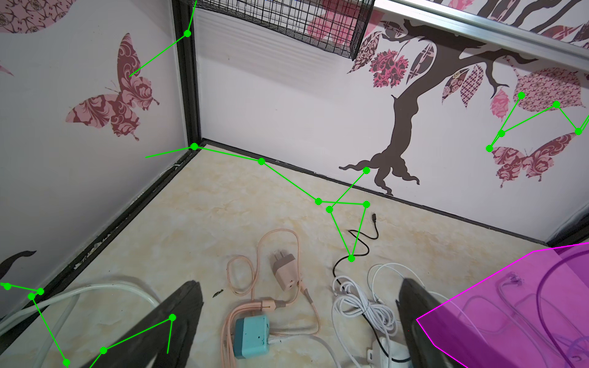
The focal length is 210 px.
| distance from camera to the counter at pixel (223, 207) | 46 cm |
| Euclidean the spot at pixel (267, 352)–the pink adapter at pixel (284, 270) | 11 cm |
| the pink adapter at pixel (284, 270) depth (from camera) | 36 cm |
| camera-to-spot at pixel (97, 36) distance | 32 cm |
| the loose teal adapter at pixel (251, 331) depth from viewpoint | 29 cm |
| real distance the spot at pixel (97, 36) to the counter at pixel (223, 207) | 34 cm |
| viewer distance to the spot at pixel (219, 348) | 29 cm |
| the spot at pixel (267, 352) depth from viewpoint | 28 cm |
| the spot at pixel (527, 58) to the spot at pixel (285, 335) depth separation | 12 cm |
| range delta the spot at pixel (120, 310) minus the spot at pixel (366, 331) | -5 cm |
